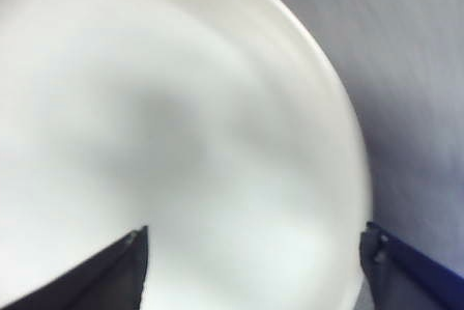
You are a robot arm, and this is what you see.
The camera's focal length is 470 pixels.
Tell me the end-effector-frame translation to the plate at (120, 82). [centimeters]
That's 6.1 cm to the left, 2.4 cm up and 9.4 cm forward.

